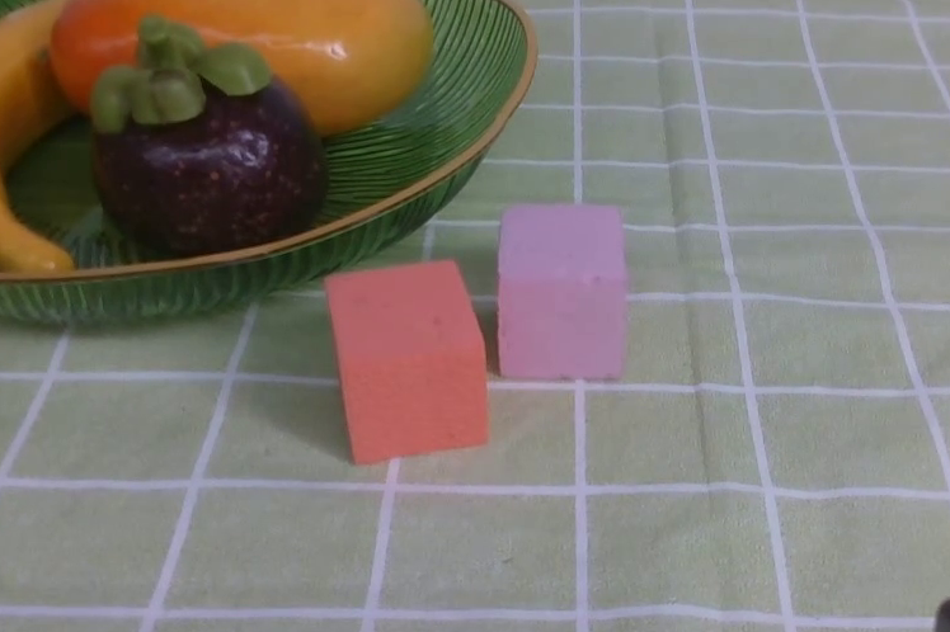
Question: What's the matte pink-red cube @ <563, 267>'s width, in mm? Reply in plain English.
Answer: Edge to edge, the matte pink-red cube @ <563, 267> spans 33 mm.

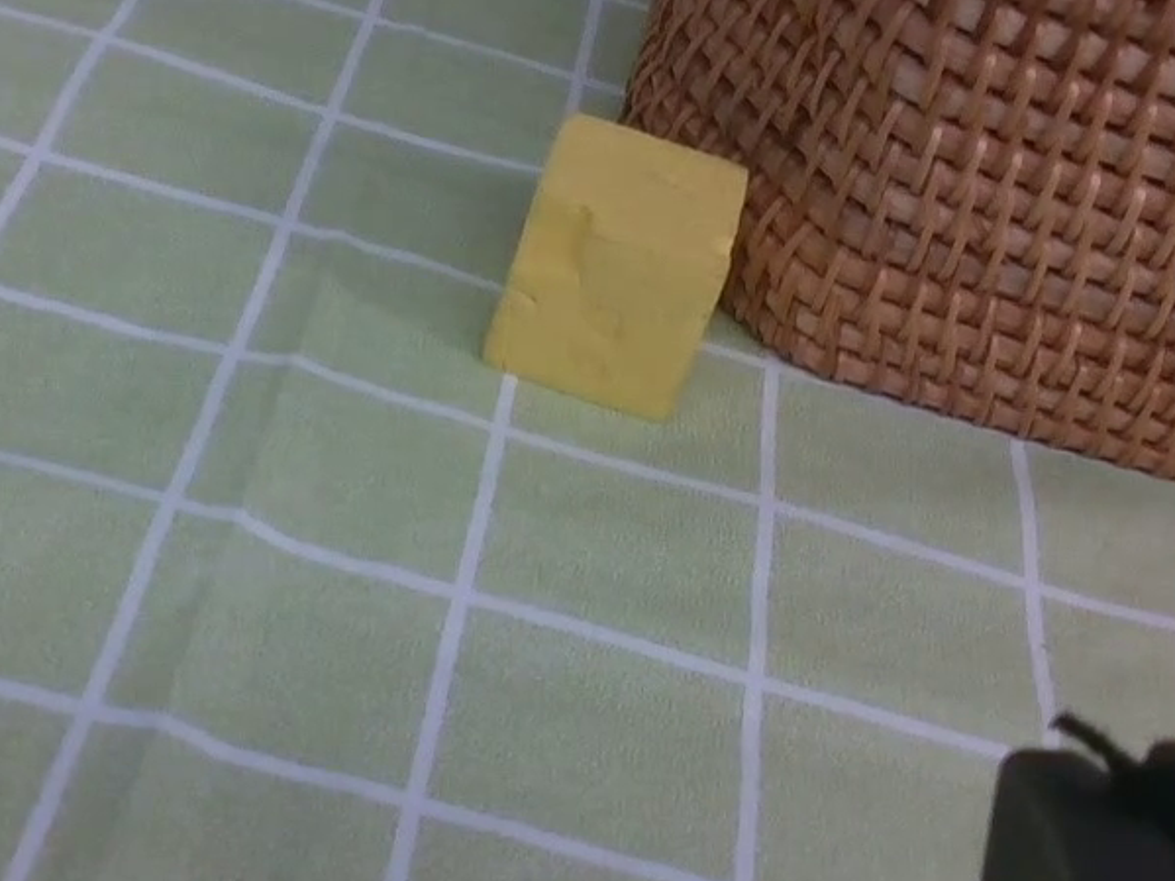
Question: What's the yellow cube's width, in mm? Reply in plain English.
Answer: Edge to edge, the yellow cube spans 34 mm.

